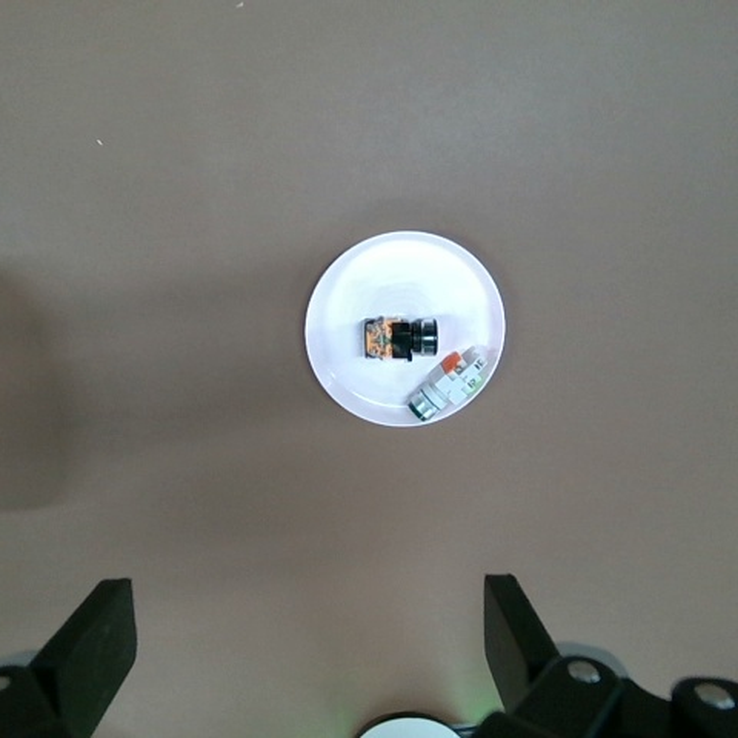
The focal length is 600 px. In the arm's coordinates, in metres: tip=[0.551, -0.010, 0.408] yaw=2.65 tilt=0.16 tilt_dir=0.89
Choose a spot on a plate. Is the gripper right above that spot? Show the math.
Plate: at (414, 275)
Where the gripper would land: (345, 315)
Gap right in the image ≈ 0.063 m
Gap up in the image ≈ 0.036 m
Image right, in the arm's axes = (cos(yaw), sin(yaw)) = (cos(2.65), sin(2.65)) = (-0.882, 0.472)
Image up, in the arm's axes = (-sin(yaw), cos(yaw)) = (-0.472, -0.882)
Move = gap right × image right + gap up × image up = 0.063 × (-0.882, 0.472) + 0.036 × (-0.472, -0.882) = (-0.073, -0.002) m
Goal = tip + move = (0.551, -0.010) + (-0.073, -0.002) = (0.478, -0.012) m
Length of the move = √((-0.073)² + (-0.002)²) = 0.073 m
Lined up (within 0.02 m)? 0.073 ≥ 0.02, so no
